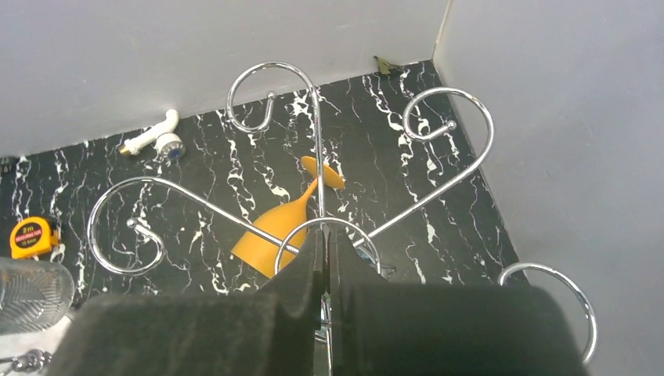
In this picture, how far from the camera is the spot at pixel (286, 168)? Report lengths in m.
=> 0.549
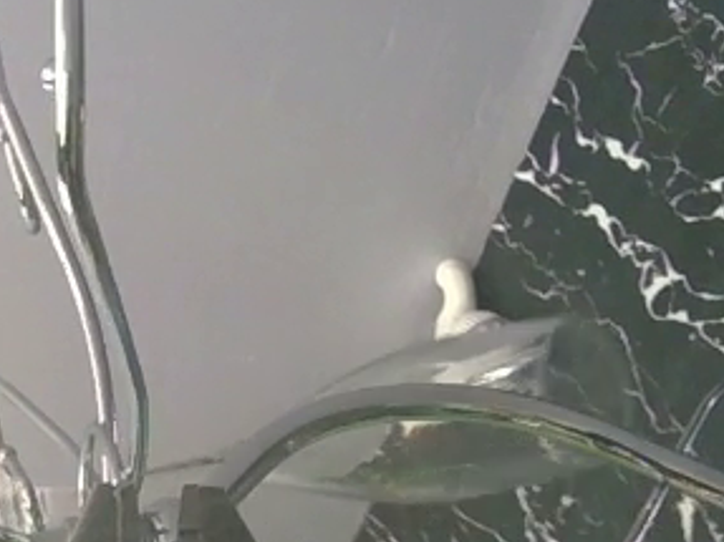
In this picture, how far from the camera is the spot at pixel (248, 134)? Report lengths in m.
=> 0.586
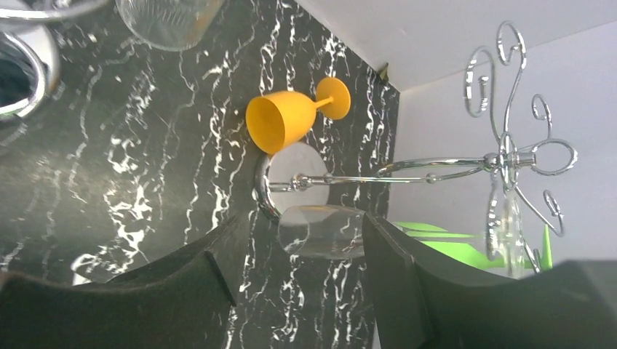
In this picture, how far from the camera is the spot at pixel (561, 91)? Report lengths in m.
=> 0.534
